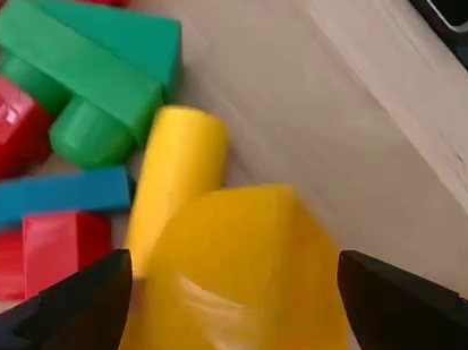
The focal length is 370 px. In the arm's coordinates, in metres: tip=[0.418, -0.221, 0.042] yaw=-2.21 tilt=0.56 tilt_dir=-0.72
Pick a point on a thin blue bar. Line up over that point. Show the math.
Thin blue bar: at (25, 198)
Going straight down, the gripper lands at: (238, 271)
Offset right in the picture ≈ -0.071 m
Offset up in the picture ≈ 0.025 m
Picture right, in the arm's axes = (cos(yaw), sin(yaw)) = (cos(-2.21), sin(-2.21)) = (-0.597, -0.803)
Picture up, in the arm's axes = (-sin(yaw), cos(yaw)) = (0.803, -0.597)
Move = offset right × picture right + offset up × picture up = -0.071 × (-0.597, -0.803) + 0.025 × (0.803, -0.597) = (0.062, 0.042) m
Goal = tip + move = (0.418, -0.221) + (0.062, 0.042) = (0.480, -0.179) m
Distance to move = √(0.062² + 0.042²) = 0.075 m
Lined up already (within 0.02 m)? 0.075 ≥ 0.02, so no
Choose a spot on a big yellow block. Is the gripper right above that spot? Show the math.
Big yellow block: at (235, 300)
Going straight down, the gripper lands at: (238, 271)
Offset right in the picture ≈ -0.004 m
Offset up in the picture ≈ -0.008 m
Picture right, in the arm's axes = (cos(yaw), sin(yaw)) = (cos(-2.21), sin(-2.21)) = (-0.597, -0.803)
Picture up, in the arm's axes = (-sin(yaw), cos(yaw)) = (0.803, -0.597)
Move = offset right × picture right + offset up × picture up = -0.004 × (-0.597, -0.803) + (-0.008) × (0.803, -0.597) = (-0.004, 0.008) m
Goal = tip + move = (0.418, -0.221) + (-0.004, 0.008) = (0.414, -0.213) m
Distance to move = √((-0.004)² + 0.008²) = 0.009 m
Lined up (within 0.02 m)? 0.009 < 0.02, so yes
